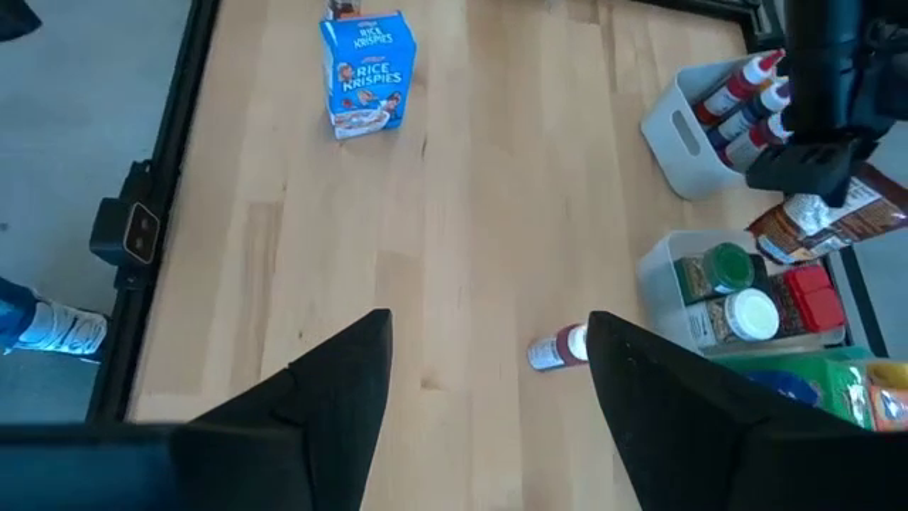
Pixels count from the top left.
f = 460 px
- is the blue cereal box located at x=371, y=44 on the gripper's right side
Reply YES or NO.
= NO
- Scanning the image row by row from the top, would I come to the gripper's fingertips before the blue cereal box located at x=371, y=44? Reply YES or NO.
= NO
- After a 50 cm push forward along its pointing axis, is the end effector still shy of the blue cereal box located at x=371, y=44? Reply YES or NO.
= NO
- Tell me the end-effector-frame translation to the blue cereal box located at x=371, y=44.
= 7.9 cm to the left, 8.3 cm up, 32.2 cm forward
